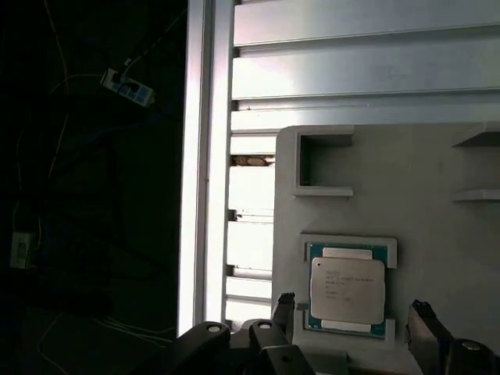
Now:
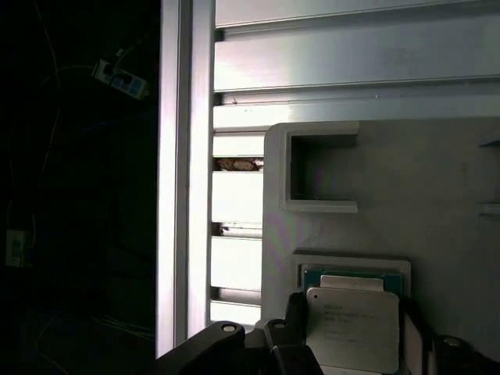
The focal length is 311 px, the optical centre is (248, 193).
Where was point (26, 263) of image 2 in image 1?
[31, 265]
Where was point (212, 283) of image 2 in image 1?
[228, 262]
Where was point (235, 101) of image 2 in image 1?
[249, 108]
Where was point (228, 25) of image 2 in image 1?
[244, 44]
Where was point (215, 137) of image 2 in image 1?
[232, 138]
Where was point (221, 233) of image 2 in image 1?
[236, 220]
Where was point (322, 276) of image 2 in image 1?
[324, 249]
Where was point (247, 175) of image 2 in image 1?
[259, 169]
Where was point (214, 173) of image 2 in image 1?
[231, 168]
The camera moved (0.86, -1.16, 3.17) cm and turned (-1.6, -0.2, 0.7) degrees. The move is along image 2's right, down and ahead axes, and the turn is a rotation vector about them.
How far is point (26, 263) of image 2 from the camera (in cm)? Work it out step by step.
Match in image 1: (31, 265)
Lens distortion: small
With the camera's turn undone = (31, 265) rotated by (1.6, 0.2, -0.7) degrees = (35, 258)
Disparity in x = 35 - 26 = 9 px, too small to triangulate
Depth by eye ≈ 121.8 cm
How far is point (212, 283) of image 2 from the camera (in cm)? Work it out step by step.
Match in image 1: (228, 262)
Lens distortion: small
With the camera's turn undone = (228, 262) rotated by (1.6, 0.2, -0.7) degrees = (230, 253)
Disparity in y = 253 - 283 = -30 px
Pixels from centre = 253 - 193 = 60 px
Depth = (focal length * move down - pixels from centre * move ahead) / disparity = (311 * (-1.16) - 60 * 3.17) / (-30) = (-360.76 - 190.2) / (-30) = -550.96 / (-30) = 18.4 cm
